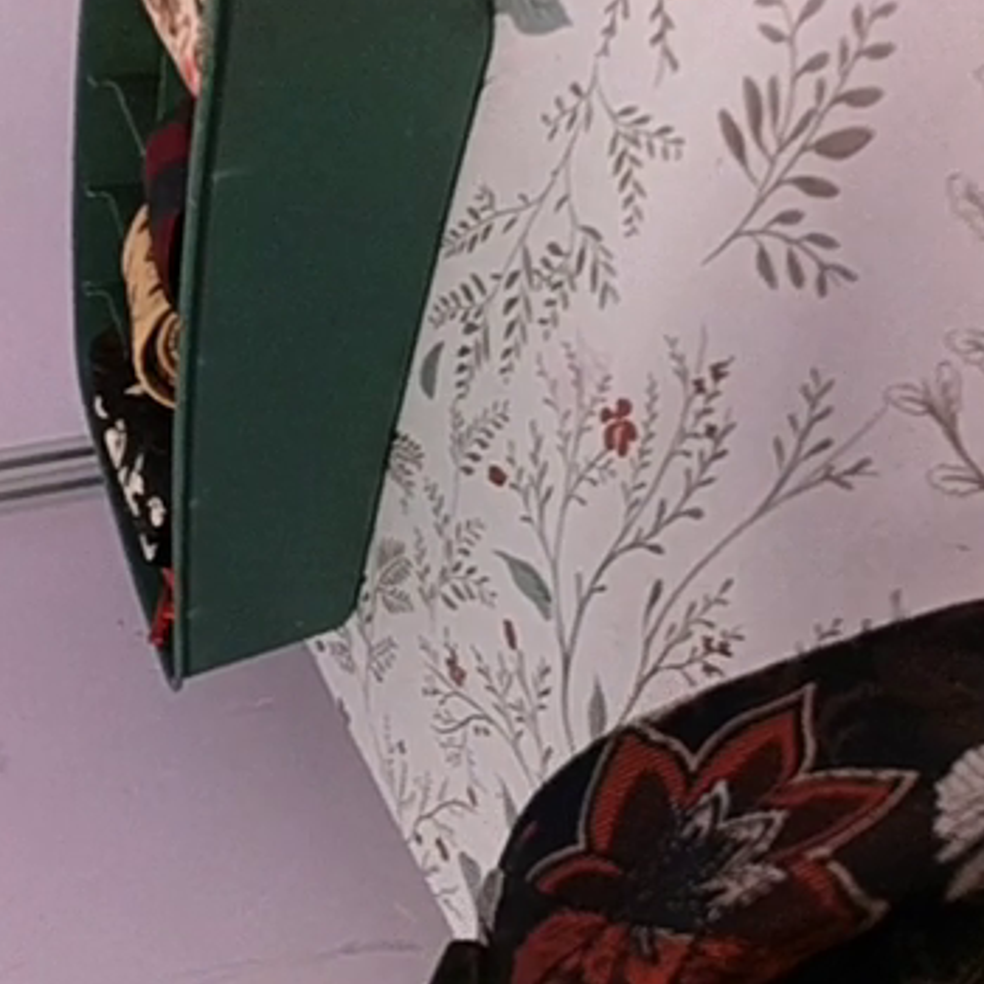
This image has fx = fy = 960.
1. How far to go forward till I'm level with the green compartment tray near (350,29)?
182 mm
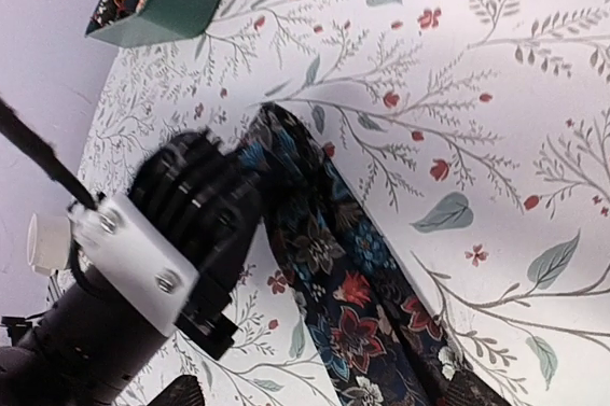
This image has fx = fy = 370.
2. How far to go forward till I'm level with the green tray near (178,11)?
327 mm
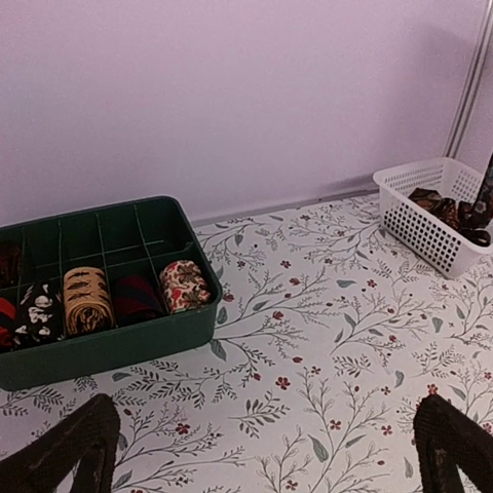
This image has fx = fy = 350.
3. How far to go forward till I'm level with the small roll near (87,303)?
218 mm
